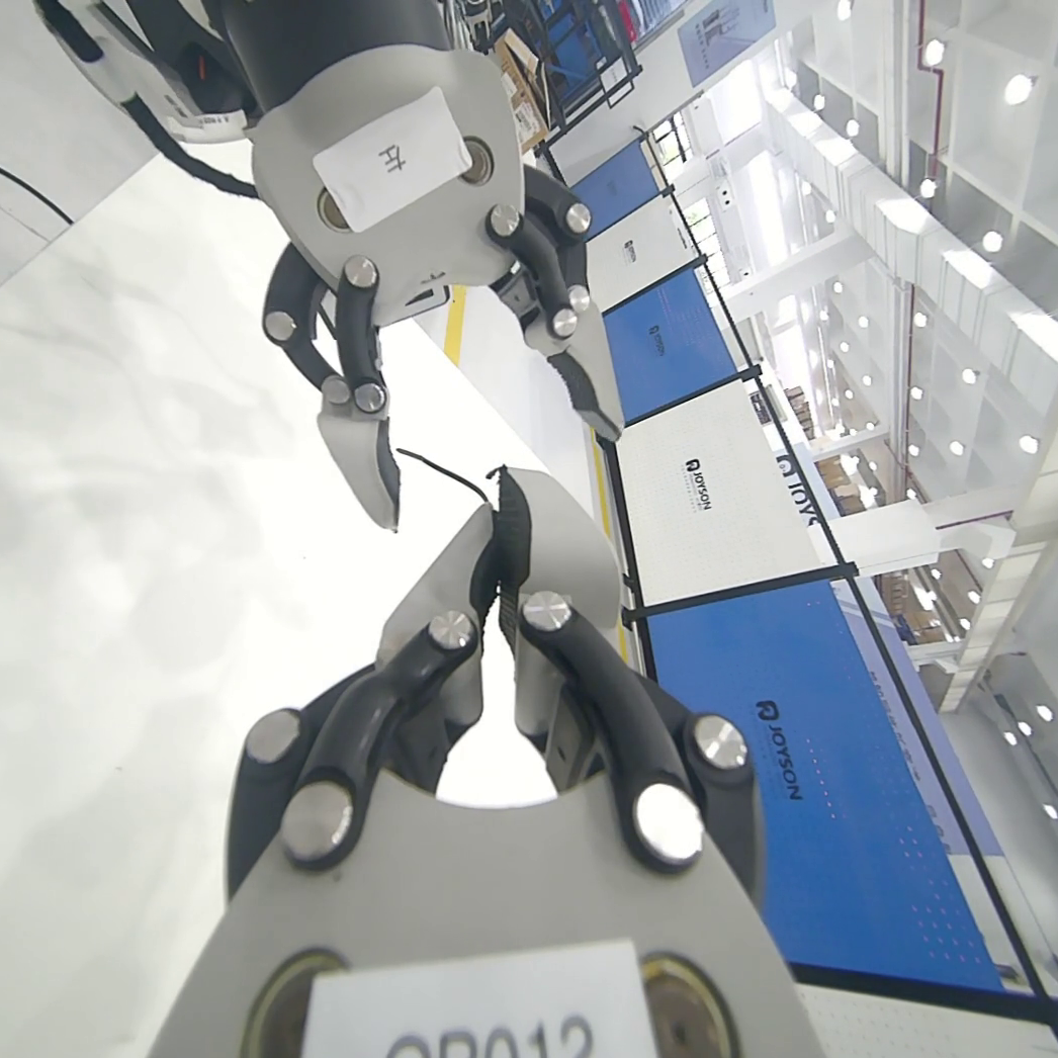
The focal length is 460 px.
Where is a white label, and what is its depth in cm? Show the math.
Location: (400, 157)
Edge pixels: (334, 196), (455, 125)
Size in pixels = sqrt((455 - 334)^2 + (196 - 125)^2) = 140 px
Actual size ≈ 3.7 cm
Distance = focal length * actual size / size in pixels = 460 * 3.7 / 140 = 12.2 cm
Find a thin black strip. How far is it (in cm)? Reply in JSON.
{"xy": [830, 572], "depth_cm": 174.6}
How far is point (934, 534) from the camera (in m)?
3.51
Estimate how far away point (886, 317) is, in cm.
414.8
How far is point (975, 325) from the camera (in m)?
3.15
